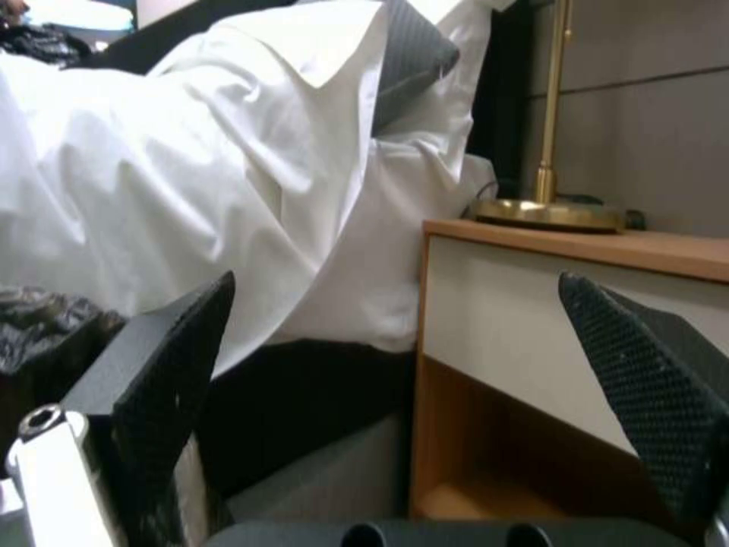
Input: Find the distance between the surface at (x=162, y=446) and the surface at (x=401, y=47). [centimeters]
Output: 47.3 cm
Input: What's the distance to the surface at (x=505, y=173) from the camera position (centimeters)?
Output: 68.3 cm
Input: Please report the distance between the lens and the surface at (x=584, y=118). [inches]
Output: 24.6 in
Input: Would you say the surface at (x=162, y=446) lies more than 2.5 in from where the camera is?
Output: yep
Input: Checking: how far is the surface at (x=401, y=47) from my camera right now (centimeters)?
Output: 47.7 cm
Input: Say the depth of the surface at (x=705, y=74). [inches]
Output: 20.2 in
